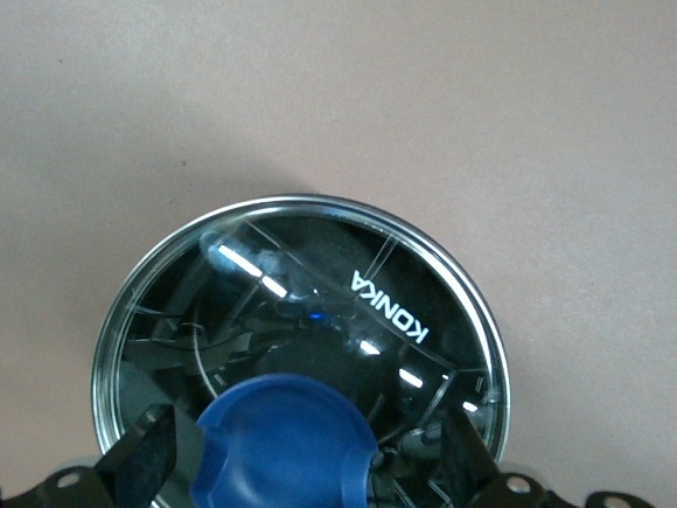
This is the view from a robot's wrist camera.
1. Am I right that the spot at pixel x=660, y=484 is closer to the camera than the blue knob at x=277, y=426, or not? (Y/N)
N
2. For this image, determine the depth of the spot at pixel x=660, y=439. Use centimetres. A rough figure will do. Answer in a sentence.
The depth of the spot at pixel x=660, y=439 is 27 centimetres.
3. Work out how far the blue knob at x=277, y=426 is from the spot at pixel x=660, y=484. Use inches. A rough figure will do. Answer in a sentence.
The spot at pixel x=660, y=484 lies at a distance from the blue knob at x=277, y=426 of about 11 inches.
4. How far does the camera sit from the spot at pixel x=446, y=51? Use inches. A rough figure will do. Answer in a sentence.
From the lens, the spot at pixel x=446, y=51 is about 10 inches away.
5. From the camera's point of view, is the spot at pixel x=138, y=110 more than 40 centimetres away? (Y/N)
N
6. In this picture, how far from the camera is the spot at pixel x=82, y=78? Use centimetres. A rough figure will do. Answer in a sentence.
The spot at pixel x=82, y=78 is at a depth of 26 centimetres.
